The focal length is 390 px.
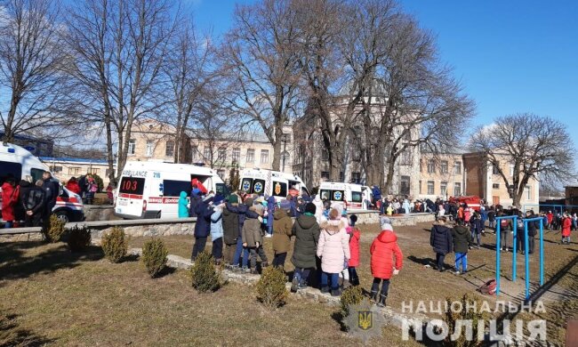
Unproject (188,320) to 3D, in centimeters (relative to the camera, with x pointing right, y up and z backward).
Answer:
(-153, -223, -593)

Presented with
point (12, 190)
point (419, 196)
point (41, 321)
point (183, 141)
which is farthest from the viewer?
point (419, 196)

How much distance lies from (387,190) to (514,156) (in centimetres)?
2463

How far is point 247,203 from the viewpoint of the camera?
8547 mm

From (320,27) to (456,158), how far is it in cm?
4081

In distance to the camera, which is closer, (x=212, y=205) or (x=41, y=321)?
(x=41, y=321)

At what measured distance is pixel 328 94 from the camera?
2919cm

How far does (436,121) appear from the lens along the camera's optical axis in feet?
107

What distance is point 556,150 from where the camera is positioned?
48.1m

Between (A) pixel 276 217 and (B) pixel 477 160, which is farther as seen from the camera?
(B) pixel 477 160

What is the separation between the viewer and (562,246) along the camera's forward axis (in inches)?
803

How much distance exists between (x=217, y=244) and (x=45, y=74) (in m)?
17.6

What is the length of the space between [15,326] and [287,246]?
445 centimetres

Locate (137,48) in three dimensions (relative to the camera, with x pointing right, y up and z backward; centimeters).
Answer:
(-954, 787, -2461)

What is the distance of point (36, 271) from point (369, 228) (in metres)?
16.3

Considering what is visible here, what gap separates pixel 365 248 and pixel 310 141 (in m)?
15.0

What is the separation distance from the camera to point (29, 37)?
65.3 ft

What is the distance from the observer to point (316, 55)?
28.0 metres

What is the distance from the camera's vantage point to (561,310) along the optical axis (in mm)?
8375

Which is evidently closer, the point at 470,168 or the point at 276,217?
the point at 276,217

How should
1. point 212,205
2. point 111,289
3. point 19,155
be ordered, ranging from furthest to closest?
point 19,155, point 212,205, point 111,289

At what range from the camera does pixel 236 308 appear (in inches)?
259

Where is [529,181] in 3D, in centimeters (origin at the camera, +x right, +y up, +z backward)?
(3598, -113, -5847)
